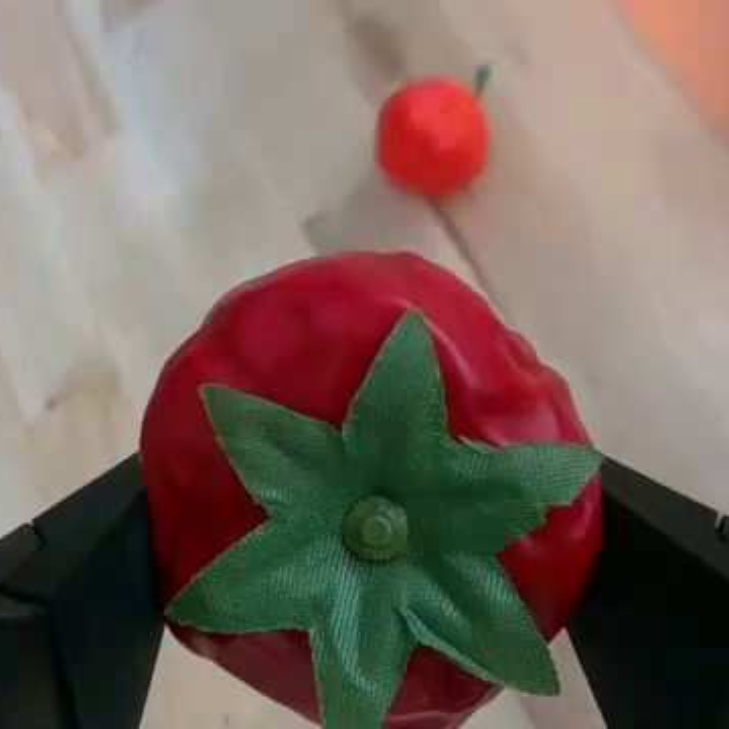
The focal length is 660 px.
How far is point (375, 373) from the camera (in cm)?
7.4
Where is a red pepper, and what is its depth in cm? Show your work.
Pixel: (369, 476)
Endpoints: (146, 490), (600, 490)
Apparent size = 600 − 146 = 454 px
Real size ≈ 5.4 cm
Distance = focal length × real size / apparent size = 660 × 5.4 / 454 = 7.9 cm
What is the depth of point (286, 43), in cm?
26.4
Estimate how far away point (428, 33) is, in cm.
24.8
